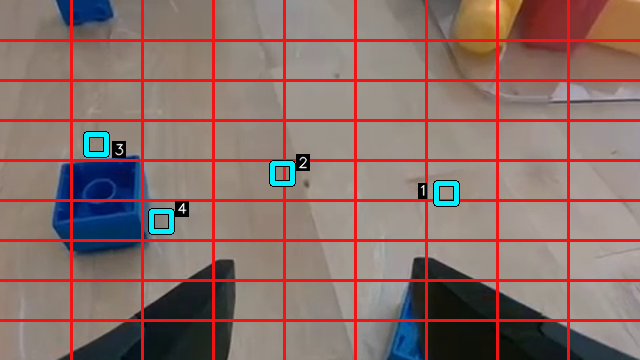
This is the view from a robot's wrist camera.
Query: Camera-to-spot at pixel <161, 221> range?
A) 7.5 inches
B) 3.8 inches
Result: A
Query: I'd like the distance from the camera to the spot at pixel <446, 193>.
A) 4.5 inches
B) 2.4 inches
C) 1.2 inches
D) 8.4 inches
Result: D
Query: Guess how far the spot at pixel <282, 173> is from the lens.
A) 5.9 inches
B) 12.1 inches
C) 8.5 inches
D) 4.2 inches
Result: C
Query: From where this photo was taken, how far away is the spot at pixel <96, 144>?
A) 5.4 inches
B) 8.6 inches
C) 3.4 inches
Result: B
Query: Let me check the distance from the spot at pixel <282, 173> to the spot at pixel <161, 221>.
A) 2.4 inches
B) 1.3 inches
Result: A
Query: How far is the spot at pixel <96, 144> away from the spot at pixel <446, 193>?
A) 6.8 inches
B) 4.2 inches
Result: A
